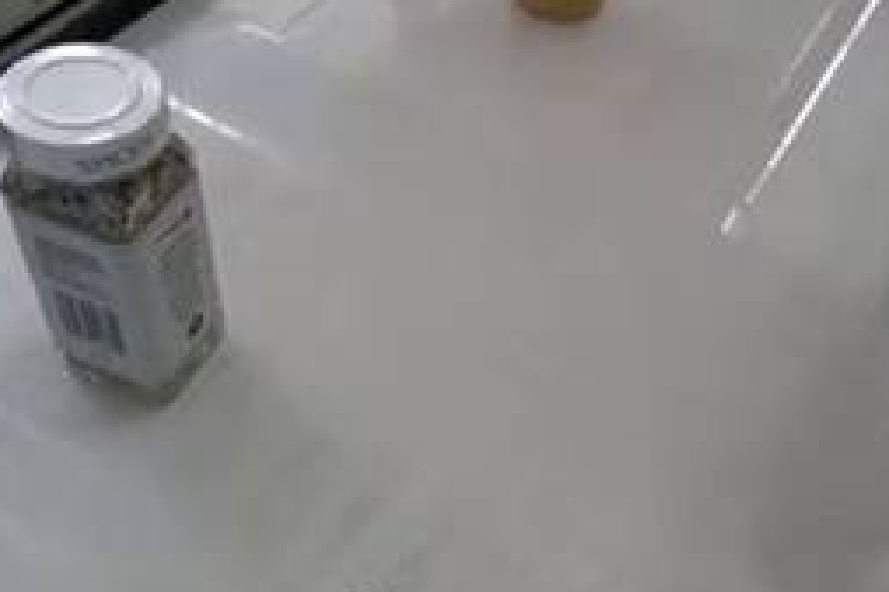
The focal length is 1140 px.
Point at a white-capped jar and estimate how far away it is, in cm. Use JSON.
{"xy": [99, 176], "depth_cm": 30.6}
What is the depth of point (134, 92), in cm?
31.2
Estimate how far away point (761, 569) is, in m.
0.376
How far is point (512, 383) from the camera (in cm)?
40.9
